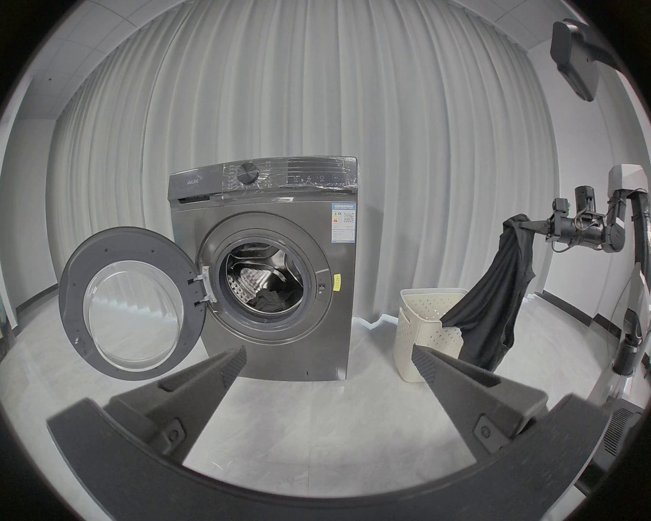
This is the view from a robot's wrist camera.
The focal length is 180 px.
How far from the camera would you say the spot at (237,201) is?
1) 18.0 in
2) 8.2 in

1

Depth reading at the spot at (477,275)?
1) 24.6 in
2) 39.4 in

2

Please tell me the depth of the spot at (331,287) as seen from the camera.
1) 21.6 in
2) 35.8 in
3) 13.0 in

1

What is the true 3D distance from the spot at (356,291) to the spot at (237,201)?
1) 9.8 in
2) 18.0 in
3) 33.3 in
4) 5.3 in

3

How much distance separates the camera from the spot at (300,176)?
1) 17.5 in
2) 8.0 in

1

